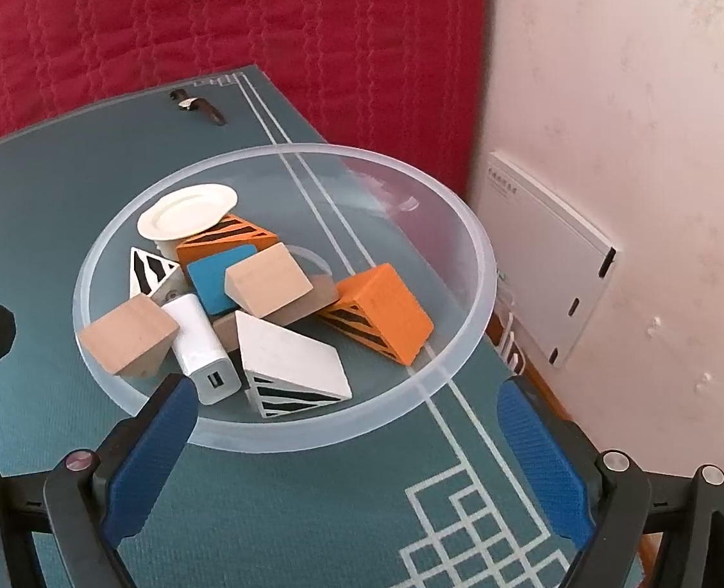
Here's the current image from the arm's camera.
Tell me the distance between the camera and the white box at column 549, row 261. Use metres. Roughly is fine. 0.78 m
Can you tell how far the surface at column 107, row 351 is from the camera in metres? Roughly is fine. 0.14 m
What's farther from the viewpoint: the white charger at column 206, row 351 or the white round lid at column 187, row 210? the white round lid
